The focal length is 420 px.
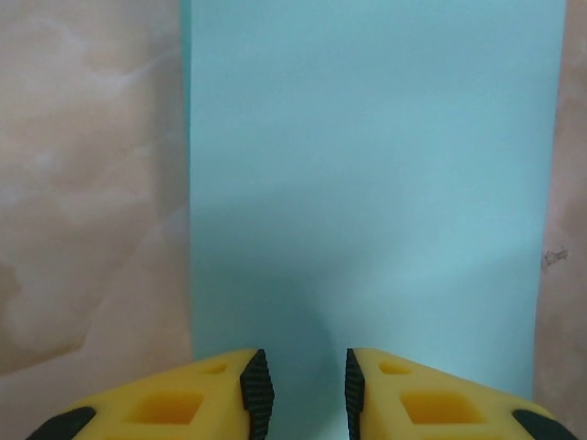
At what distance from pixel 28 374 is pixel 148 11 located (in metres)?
0.07

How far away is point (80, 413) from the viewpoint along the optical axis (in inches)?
2.49

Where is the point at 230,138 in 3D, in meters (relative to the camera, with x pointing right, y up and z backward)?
(-0.014, 0.018, -0.091)

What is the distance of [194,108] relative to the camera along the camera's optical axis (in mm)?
89

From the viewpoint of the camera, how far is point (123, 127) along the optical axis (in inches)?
3.27

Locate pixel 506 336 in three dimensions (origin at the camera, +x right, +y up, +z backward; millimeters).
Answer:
(65, -36, -126)

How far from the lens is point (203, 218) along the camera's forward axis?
8.9 cm

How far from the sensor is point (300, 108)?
0.321ft

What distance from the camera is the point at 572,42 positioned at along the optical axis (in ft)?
0.47

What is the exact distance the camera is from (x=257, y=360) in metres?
0.09

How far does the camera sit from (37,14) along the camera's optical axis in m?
0.08

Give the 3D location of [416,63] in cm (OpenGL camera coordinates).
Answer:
(3.3, 4.2, -11.0)

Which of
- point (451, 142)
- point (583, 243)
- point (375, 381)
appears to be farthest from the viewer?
point (583, 243)

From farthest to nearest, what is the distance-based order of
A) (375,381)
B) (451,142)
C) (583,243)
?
(583,243), (451,142), (375,381)

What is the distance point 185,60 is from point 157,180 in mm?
26

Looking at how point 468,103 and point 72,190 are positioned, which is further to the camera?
point 468,103

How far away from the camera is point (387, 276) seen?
0.353 feet

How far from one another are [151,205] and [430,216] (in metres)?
0.07

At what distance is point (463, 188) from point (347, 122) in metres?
0.04

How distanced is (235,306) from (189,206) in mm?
24

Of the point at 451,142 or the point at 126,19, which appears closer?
the point at 126,19

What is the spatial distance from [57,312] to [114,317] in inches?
0.40
